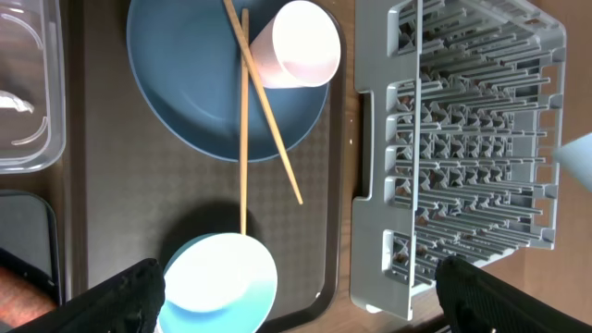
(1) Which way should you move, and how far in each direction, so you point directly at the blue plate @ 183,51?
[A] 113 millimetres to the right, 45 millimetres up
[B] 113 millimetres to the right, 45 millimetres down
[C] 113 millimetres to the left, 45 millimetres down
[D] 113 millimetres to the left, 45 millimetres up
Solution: [D] 113 millimetres to the left, 45 millimetres up
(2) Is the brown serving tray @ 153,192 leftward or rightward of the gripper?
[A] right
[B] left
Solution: [B] left
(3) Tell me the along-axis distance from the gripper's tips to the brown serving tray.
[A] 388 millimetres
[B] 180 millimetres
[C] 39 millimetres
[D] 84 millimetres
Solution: [B] 180 millimetres
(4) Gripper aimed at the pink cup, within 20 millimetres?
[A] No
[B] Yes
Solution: [A] No
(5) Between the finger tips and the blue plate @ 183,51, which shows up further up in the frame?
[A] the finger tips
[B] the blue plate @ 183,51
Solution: [B] the blue plate @ 183,51
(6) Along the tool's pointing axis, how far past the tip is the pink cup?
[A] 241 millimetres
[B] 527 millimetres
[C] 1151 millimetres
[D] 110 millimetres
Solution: [A] 241 millimetres
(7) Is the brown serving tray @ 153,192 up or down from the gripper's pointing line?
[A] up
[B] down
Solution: [B] down
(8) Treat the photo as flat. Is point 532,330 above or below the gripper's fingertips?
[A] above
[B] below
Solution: [B] below
